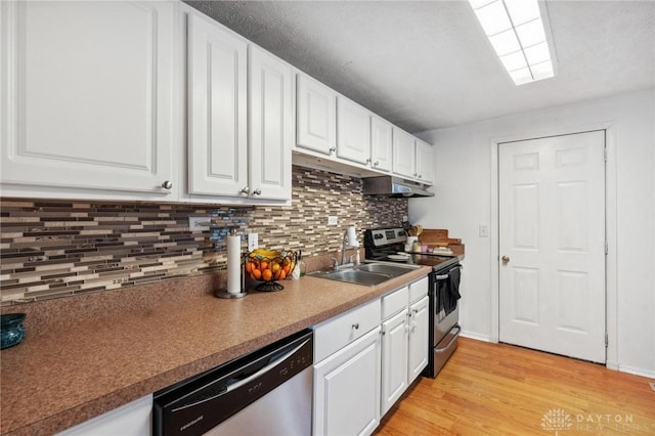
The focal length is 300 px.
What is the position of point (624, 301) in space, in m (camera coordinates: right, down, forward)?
(2.48, 0.70, 2.50)

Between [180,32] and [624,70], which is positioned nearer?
[180,32]

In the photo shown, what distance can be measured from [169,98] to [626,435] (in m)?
2.99

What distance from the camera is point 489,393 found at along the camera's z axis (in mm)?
2180

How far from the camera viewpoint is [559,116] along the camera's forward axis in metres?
2.77

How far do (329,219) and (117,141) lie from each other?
5.24 feet

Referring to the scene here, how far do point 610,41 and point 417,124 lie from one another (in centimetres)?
167

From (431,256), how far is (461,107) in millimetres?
1417

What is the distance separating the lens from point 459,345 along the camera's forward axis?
3.02 m

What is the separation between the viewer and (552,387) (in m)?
2.27

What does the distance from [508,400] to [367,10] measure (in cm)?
260

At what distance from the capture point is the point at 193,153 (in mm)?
1157

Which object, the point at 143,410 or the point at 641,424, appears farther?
the point at 641,424

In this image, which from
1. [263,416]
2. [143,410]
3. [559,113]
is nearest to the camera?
[143,410]

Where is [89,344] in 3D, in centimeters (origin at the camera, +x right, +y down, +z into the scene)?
(-73, 39, 92)

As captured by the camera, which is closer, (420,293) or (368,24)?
(368,24)

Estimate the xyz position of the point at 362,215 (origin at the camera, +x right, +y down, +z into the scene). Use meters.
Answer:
(0.33, -0.02, 2.80)

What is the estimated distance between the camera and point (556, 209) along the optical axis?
278 centimetres

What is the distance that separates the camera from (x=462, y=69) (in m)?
2.01

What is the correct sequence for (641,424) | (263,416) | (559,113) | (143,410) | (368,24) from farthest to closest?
(559,113)
(641,424)
(368,24)
(263,416)
(143,410)

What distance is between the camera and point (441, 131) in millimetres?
3404

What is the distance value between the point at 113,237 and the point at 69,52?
2.17 ft

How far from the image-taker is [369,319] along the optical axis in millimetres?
1607
